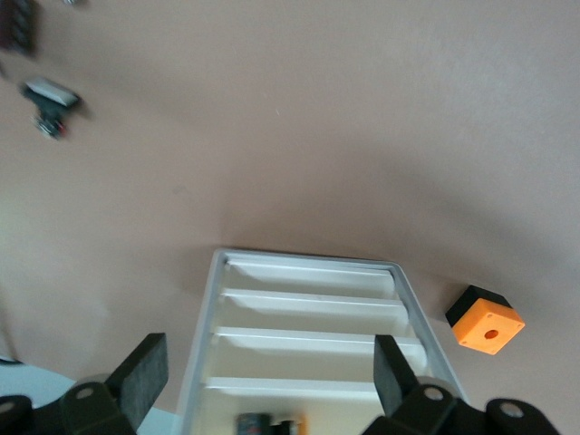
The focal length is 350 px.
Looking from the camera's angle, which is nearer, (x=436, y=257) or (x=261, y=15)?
(x=261, y=15)

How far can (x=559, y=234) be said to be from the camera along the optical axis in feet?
1.75

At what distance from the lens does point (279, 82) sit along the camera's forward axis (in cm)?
42.0

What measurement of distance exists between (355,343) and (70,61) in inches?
18.63

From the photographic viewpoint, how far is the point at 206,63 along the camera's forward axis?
40.9cm

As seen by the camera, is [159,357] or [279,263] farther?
[279,263]

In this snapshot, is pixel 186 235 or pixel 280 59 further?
pixel 186 235

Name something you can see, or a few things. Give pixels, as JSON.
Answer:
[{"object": "yellow button", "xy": [303, 425]}]

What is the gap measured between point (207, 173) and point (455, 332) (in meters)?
0.47

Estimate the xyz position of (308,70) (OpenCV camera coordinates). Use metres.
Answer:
(0.019, -0.178, 0.413)

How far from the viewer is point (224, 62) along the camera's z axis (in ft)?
1.34

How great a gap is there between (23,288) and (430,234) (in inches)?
26.32

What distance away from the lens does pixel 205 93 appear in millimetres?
426

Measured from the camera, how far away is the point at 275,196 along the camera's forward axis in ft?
1.63

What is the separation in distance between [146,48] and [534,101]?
0.47m

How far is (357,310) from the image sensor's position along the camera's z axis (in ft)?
1.58

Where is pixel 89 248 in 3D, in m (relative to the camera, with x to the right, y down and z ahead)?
(-0.316, 0.043, 0.541)

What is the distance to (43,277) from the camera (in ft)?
1.87
